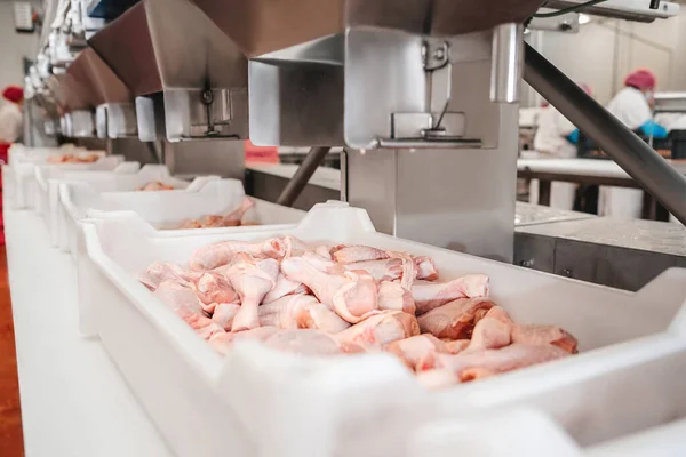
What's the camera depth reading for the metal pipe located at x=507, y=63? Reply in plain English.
The depth of the metal pipe located at x=507, y=63 is 1.21 m.
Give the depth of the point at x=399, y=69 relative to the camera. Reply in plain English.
The point at x=399, y=69 appears at a camera distance of 1.26 m.
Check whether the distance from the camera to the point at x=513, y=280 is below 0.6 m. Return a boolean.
False
